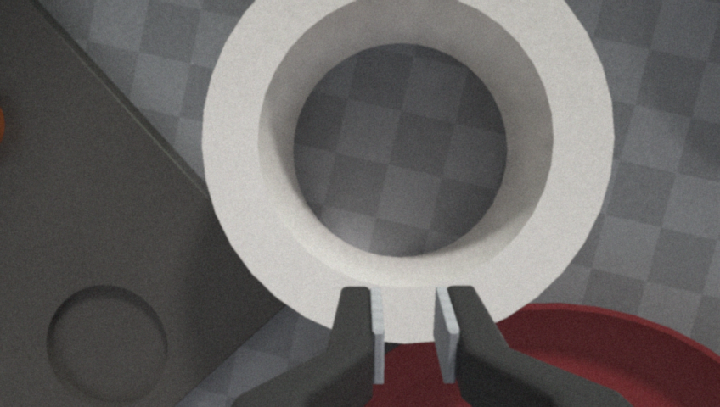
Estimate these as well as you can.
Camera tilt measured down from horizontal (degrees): 86
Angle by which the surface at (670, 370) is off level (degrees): 26
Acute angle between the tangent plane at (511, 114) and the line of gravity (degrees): 0
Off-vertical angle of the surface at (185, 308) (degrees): 90
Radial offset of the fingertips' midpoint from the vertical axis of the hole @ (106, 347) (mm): 109
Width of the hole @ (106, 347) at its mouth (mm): 45
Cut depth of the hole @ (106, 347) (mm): 4
